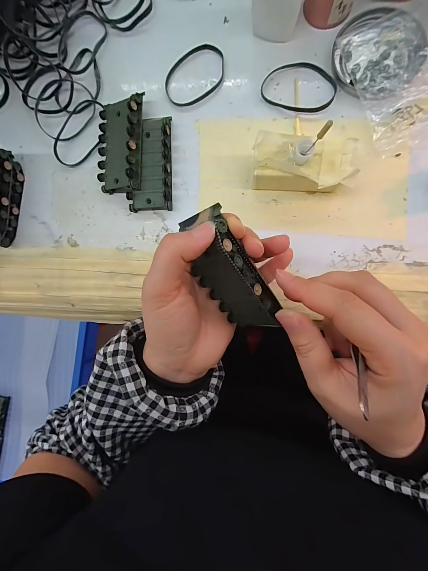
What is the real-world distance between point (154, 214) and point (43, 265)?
13.0 centimetres

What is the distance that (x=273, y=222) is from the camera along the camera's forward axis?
25.5 cm

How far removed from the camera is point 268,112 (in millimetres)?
258

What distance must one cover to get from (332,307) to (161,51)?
12.21 inches

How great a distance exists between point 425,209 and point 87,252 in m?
0.33

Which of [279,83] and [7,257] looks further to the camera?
[7,257]

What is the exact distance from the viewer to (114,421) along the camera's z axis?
20.9 centimetres

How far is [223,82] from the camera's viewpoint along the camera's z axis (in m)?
0.27

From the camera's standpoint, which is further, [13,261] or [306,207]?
[13,261]

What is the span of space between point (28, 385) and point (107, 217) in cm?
54.0

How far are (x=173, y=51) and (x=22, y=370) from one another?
0.68m

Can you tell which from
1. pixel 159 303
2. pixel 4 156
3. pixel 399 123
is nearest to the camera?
pixel 159 303

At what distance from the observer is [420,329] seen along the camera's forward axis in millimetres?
143

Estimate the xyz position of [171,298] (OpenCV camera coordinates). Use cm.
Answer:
(-2.6, 0.8, 16.1)

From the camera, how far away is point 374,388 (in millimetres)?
145

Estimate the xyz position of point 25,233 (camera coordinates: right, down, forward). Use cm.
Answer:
(-20.9, -5.8, 29.0)

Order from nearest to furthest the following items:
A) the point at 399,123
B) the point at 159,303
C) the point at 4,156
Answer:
the point at 159,303, the point at 399,123, the point at 4,156

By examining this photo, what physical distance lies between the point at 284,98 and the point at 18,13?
30.0 cm

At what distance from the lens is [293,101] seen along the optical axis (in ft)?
0.84

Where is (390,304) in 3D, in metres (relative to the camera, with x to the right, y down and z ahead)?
(0.101, 0.011, 0.150)

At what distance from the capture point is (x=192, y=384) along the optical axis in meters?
0.21

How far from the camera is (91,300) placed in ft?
0.89

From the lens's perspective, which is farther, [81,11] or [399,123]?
[81,11]
